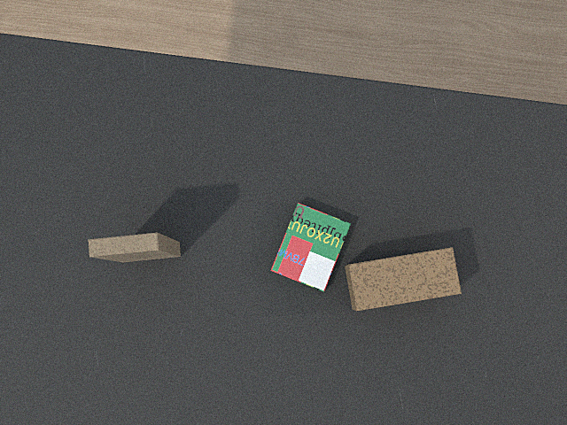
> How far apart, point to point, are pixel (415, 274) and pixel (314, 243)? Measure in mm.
91
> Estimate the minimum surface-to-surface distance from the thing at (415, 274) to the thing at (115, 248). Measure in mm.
145
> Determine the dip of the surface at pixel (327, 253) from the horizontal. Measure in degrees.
0
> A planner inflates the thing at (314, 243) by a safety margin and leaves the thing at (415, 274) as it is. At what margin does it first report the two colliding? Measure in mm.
9
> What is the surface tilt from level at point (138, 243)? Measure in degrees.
0
